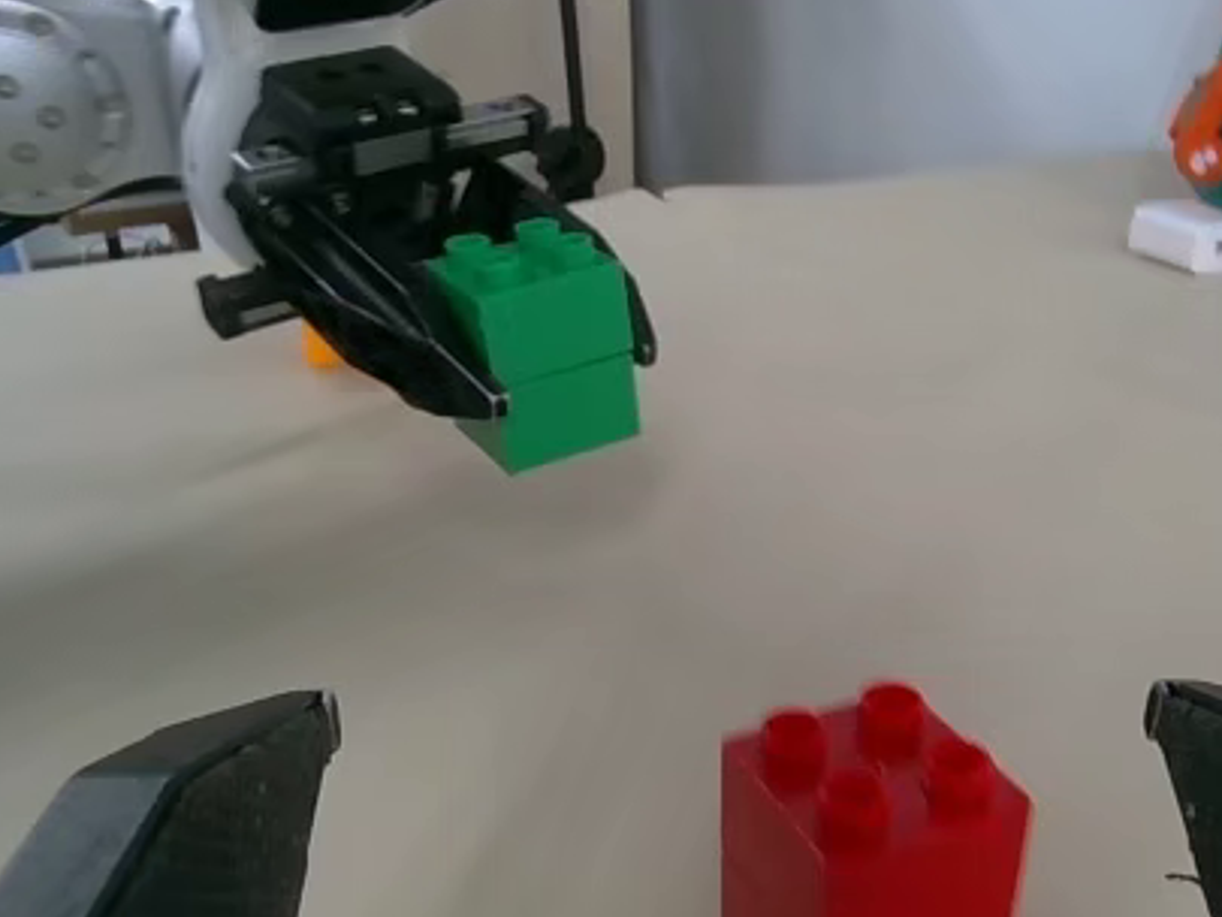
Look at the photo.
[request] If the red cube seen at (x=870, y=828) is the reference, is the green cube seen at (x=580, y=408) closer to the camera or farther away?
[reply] Farther
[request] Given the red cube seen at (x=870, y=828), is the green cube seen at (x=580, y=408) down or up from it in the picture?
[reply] Up
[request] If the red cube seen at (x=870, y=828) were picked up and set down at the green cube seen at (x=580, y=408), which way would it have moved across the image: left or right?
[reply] Left
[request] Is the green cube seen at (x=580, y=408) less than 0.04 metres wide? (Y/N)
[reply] Y
